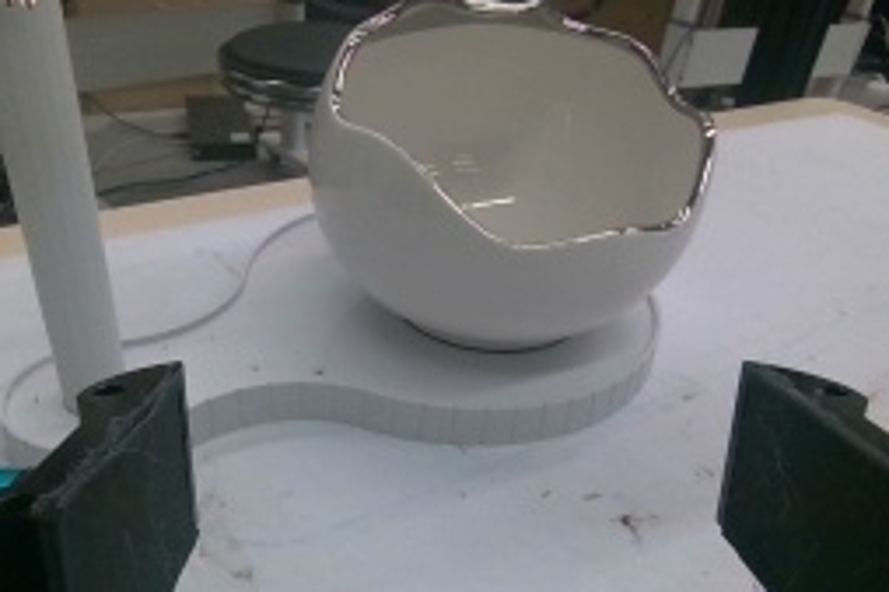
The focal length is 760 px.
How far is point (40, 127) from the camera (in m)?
0.186
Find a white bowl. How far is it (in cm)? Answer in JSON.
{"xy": [512, 148], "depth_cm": 30.9}
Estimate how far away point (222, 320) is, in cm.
28.5
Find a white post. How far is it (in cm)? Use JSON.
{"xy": [19, 33], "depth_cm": 17.4}
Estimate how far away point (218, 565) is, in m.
0.208
